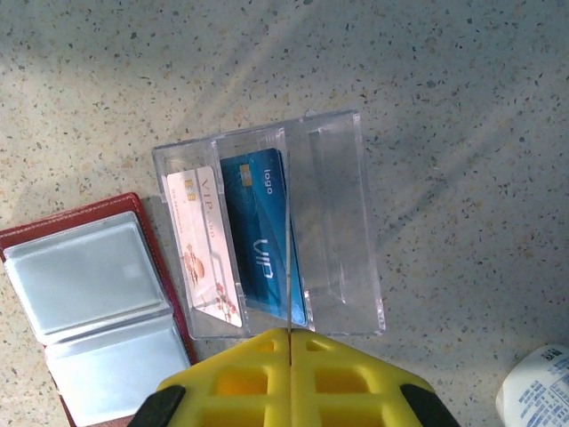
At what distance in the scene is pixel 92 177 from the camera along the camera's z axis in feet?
0.73

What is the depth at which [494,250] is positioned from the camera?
0.21m

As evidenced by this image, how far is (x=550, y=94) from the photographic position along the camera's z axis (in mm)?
197

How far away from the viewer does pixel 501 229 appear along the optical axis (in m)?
0.21

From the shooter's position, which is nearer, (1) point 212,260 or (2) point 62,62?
(1) point 212,260

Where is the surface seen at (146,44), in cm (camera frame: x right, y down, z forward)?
(-8.4, -10.4, 20.7)

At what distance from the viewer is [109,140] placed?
0.712 ft

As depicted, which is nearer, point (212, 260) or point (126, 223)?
point (212, 260)

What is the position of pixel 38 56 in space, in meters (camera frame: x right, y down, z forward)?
(-0.152, -0.099, 0.211)

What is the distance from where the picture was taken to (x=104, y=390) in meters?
0.23

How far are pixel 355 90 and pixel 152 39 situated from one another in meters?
0.12

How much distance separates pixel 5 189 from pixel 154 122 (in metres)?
0.11

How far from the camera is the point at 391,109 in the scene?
0.20m

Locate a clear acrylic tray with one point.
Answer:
(356, 222)

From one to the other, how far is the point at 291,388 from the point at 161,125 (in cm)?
19.2

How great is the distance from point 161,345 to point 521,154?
0.25 meters

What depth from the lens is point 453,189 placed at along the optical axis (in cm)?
20.9
